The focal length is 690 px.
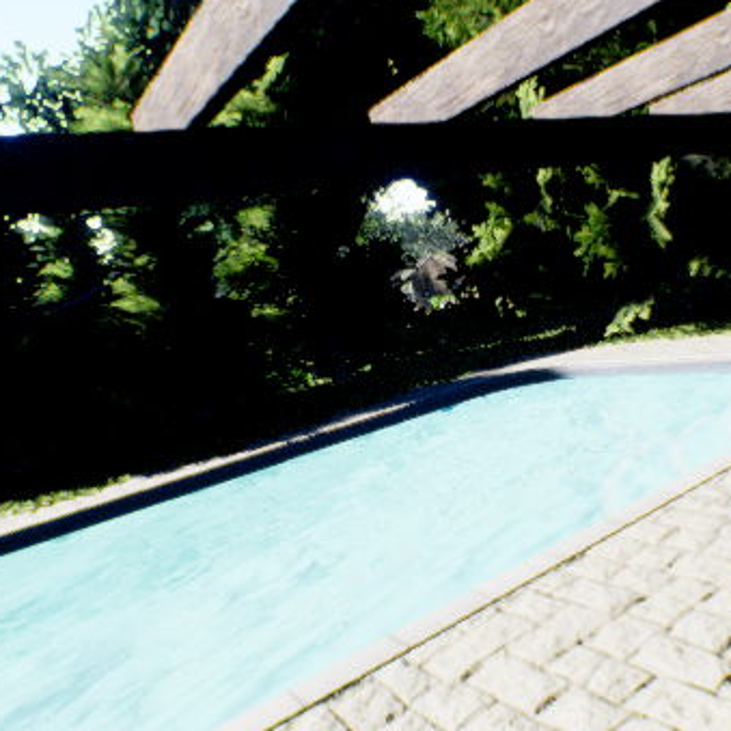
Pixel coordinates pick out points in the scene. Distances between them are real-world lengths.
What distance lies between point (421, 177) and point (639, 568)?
448cm

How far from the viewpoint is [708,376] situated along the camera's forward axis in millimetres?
14086

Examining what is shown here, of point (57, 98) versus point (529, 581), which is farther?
point (57, 98)

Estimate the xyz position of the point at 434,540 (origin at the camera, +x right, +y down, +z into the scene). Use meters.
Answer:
(1.47, 3.50, 13.74)

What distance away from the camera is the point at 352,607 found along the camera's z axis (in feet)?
39.1

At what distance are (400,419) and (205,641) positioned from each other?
6.69 metres

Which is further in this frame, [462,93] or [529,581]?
[529,581]

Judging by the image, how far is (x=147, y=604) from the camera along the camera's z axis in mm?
14003

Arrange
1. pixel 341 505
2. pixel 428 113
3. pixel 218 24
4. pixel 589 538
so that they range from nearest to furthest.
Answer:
pixel 218 24
pixel 428 113
pixel 589 538
pixel 341 505

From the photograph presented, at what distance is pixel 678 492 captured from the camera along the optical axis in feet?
21.9

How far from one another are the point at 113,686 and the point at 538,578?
29.2ft

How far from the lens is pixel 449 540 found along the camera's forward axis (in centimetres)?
1350

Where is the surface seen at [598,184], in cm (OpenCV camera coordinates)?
(656, -504, 1852)

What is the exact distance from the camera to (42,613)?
1317cm

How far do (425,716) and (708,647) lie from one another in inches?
71.6

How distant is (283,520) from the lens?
15.4 m

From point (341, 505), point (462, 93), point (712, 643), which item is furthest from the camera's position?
point (341, 505)

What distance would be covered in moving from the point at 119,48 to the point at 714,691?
23.1 m

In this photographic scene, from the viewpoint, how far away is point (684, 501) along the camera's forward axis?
651cm

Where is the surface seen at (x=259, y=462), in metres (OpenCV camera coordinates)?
(-2.13, 2.07, 15.16)

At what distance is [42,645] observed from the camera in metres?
13.2

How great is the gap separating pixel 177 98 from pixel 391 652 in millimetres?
4351

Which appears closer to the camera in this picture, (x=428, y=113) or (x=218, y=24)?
(x=218, y=24)
